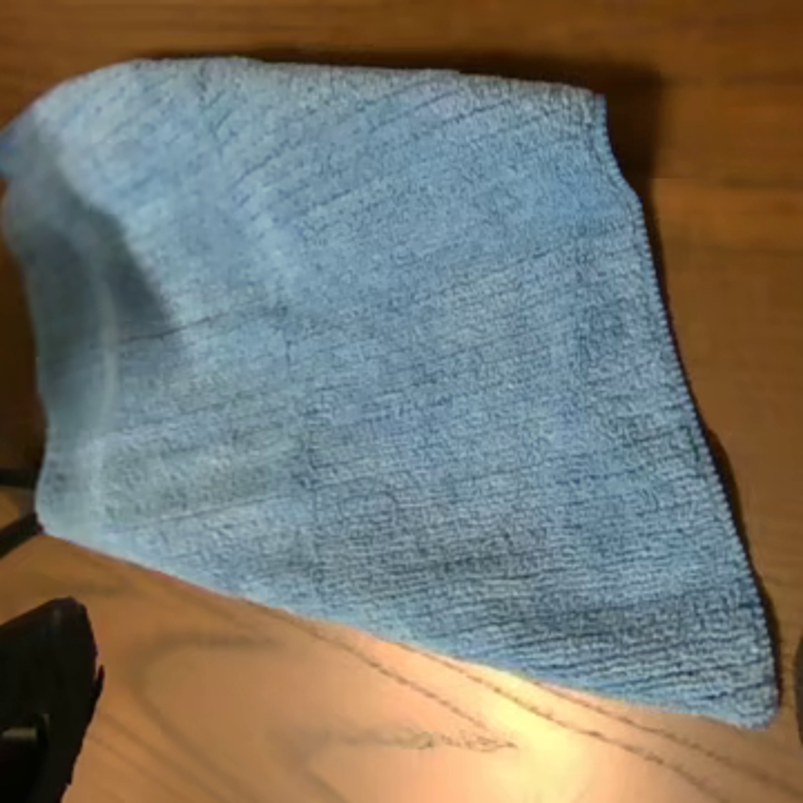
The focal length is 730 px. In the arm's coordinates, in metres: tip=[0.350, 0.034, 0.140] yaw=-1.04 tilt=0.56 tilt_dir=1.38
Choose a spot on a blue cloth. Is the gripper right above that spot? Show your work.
Blue cloth: pixel (369, 409)
Where the gripper would land: (643, 481)
Gap right in the image ≈ -0.101 m
Gap up in the image ≈ 0.019 m
Image right, in the arm's axes = (cos(yaw), sin(yaw)) = (cos(-1.04), sin(-1.04)) = (0.506, -0.862)
Image up, in the arm's axes = (-sin(yaw), cos(yaw)) = (0.862, 0.506)
Move = gap right × image right + gap up × image up = -0.101 × (0.506, -0.862) + 0.019 × (0.862, 0.506) = (-0.035, 0.097) m
Goal = tip + move = (0.350, 0.034) + (-0.035, 0.097) = (0.315, 0.131) m
Distance to move = √((-0.035)² + 0.097²) = 0.103 m
Lined up (within 0.02 m)? 0.103 ≥ 0.02, so no
